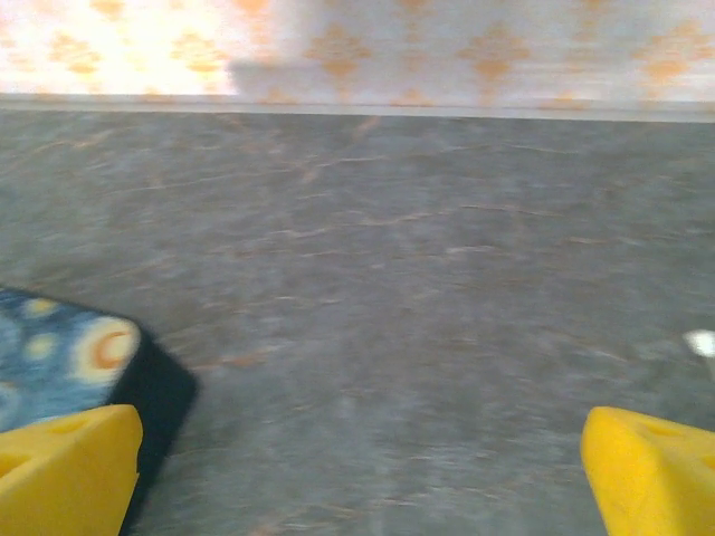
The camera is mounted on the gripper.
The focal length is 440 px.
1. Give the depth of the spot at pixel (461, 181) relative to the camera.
351 millimetres
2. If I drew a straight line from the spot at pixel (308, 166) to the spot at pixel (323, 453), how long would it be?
234 millimetres
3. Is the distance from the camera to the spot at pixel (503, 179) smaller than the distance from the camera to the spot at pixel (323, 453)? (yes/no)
No
